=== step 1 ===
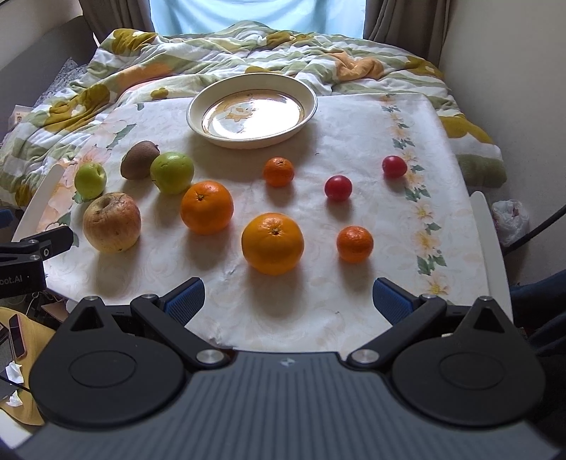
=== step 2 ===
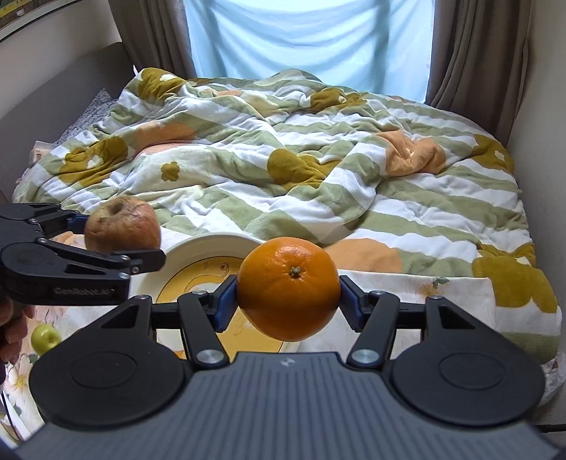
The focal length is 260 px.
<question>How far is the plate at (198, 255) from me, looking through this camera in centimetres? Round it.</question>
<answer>31 centimeters</answer>
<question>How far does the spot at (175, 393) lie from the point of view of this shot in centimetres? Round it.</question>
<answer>4 centimeters</answer>
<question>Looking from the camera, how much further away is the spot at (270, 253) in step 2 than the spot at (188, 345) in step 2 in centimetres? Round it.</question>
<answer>6 centimeters</answer>
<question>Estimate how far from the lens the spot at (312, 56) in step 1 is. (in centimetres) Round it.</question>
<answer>87 centimeters</answer>
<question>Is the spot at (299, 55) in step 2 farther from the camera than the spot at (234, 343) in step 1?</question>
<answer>yes</answer>
